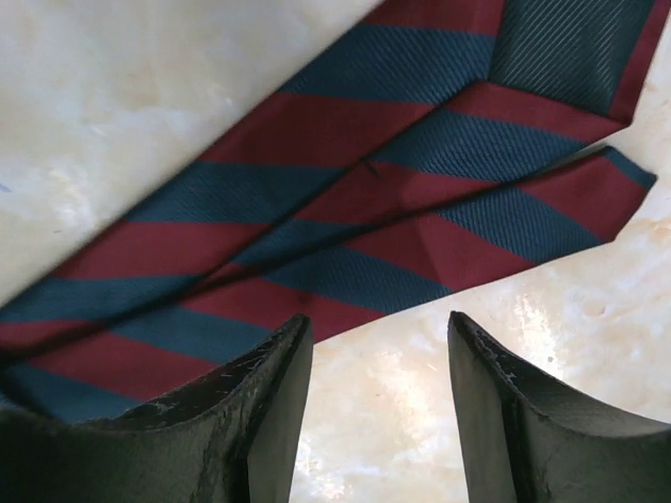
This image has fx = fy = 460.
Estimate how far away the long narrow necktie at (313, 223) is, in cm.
15.5
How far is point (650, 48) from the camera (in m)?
0.136
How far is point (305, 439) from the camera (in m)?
0.200
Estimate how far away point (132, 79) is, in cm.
12.3
